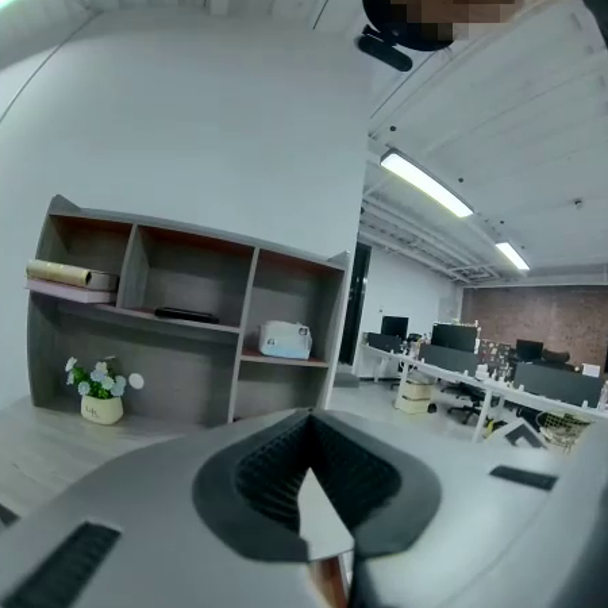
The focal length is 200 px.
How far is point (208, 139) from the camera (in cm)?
49.4
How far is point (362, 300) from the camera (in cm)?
370.9
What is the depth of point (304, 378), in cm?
64.3
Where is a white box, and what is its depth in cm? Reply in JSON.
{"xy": [287, 338], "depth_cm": 54.0}
